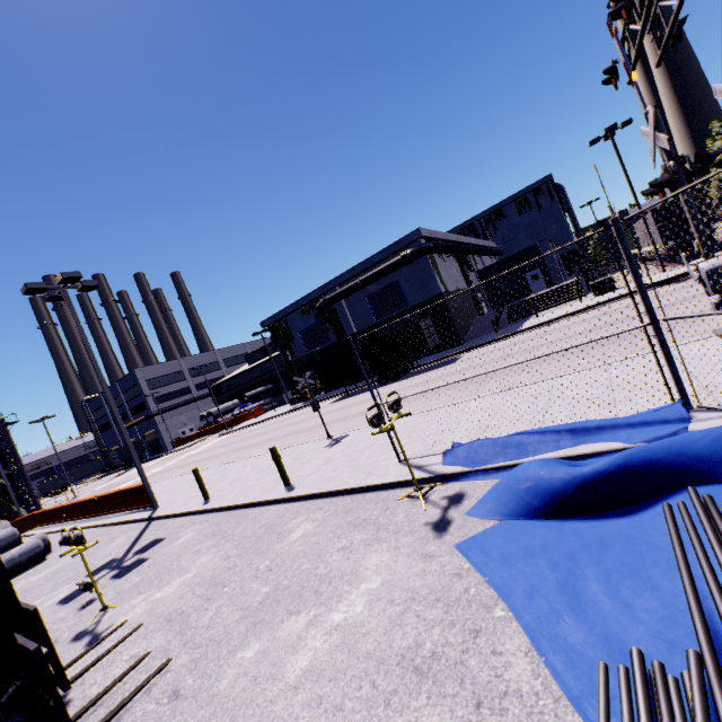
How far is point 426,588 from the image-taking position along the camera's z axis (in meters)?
4.19

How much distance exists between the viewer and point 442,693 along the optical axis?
294 centimetres

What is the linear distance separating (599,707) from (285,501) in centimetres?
787

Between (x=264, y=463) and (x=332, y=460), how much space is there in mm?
5243

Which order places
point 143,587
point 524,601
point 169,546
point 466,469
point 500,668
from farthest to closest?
point 169,546 > point 143,587 > point 466,469 > point 524,601 > point 500,668

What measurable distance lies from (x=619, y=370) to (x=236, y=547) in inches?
374

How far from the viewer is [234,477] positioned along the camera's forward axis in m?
14.5

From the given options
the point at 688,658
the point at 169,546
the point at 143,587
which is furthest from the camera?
the point at 169,546

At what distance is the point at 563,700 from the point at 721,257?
8.84m

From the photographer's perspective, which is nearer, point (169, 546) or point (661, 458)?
point (661, 458)

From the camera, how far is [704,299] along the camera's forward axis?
13.1 metres

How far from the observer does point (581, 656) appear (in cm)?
274

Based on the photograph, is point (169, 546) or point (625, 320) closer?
point (169, 546)

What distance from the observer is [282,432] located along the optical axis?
24.6 meters

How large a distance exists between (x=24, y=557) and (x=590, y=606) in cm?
1930

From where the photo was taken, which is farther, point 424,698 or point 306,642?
point 306,642

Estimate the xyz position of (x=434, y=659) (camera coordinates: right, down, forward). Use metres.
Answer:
(0.67, 2.70, 3.27)

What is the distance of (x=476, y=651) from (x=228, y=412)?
60.8 metres

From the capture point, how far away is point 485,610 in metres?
3.56

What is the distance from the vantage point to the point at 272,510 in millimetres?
9133

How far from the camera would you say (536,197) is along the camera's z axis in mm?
51969

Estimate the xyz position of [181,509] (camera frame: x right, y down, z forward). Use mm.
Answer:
(-6375, 5256, 12789)

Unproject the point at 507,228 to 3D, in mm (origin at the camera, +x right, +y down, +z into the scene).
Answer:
(22207, -20149, 54875)
